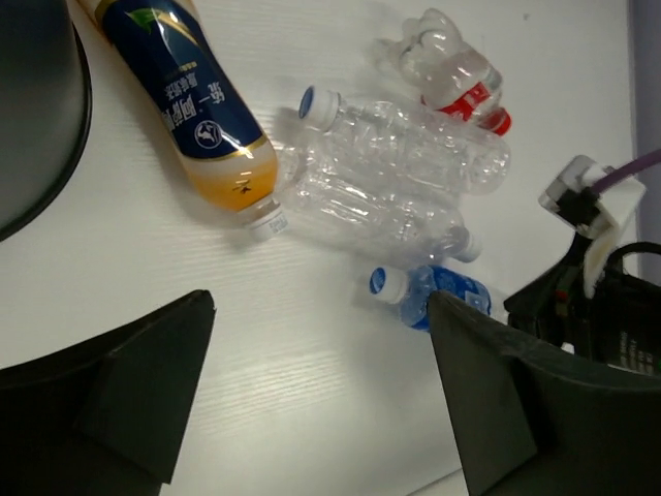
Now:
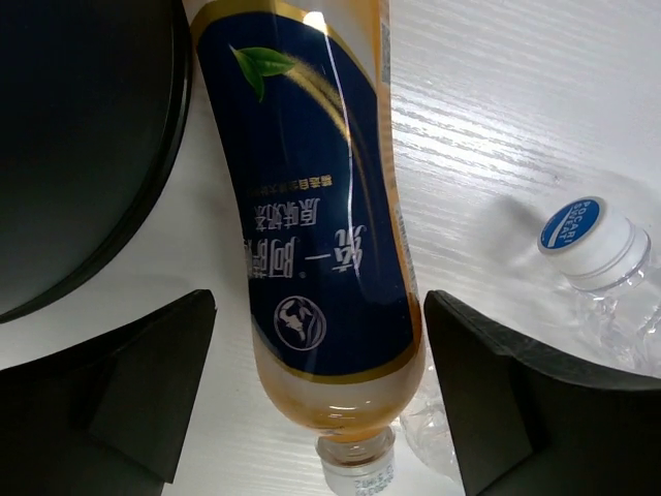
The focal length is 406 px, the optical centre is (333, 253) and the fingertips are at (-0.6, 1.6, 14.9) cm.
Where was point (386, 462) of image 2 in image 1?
[280, 212]
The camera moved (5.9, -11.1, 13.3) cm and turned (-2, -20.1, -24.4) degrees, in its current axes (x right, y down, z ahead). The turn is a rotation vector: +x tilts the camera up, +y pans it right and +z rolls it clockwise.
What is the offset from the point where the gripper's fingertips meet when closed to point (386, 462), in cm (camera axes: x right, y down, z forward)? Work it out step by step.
In image 1: (280, 212)
Lens distortion: small
With the camera's turn undone = (280, 212) rotated by (2, 20.1, 24.4) degrees = (446, 209)
Parallax in y = 209 − 462 = -253 px
Pixels from centre = 209 − 253 = -44 px
Depth = (focal length × move down − pixels from centre × move ahead) / parallax = (406 × (-11.1) − (-44) × 13.3) / (-253) = (-4506.6 − (-585.2)) / (-253) = -3921.4 / (-253) = 15.5 cm
Right of the camera = (x − centre x) × depth / focal length = (386 − 333) × 15.5 / 406 = 2.0 cm
Down from the camera = (y − centre y) × depth / focal length = (462 − 253) × 15.5 / 406 = 8.0 cm
From the fingertips = (right, down, depth) − fingertips = (2.0, 8.0, 15.5) − (-0.6, 1.6, 14.9) = (2.6, 6.4, 0.6) cm
Between the fingers? no
